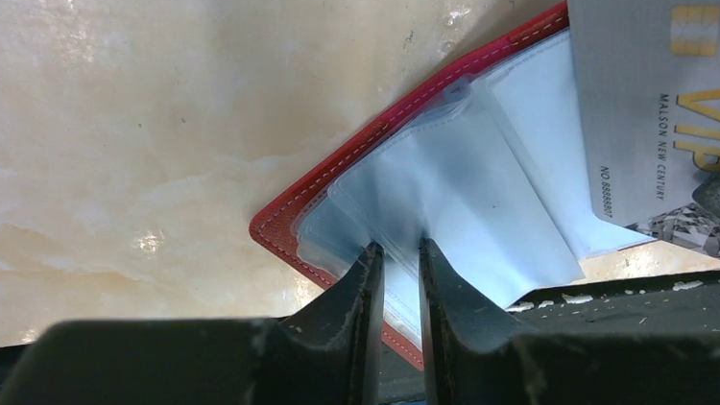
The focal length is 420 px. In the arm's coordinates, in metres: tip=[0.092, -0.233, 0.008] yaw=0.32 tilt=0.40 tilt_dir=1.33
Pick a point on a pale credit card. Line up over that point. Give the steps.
Pale credit card: at (685, 44)
Spot straight below the gripper: (400, 246)
Offset right in the picture ≈ 0.056 m
Offset up in the picture ≈ 0.075 m
Picture right, in the arm's axes = (cos(yaw), sin(yaw)) = (cos(0.32), sin(0.32)) = (0.949, 0.315)
Picture up, in the arm's axes = (-sin(yaw), cos(yaw)) = (-0.315, 0.949)
Move = offset right · picture right + offset up · picture up = 0.056 · (0.949, 0.315) + 0.075 · (-0.315, 0.949) = (0.030, 0.089) m
Goal = tip + move = (0.092, -0.233) + (0.030, 0.089) = (0.122, -0.144) m
Length of the move = √(0.030² + 0.089²) = 0.094 m
Lined up before moving (within 0.02 m)? 0.094 ≥ 0.02, so no
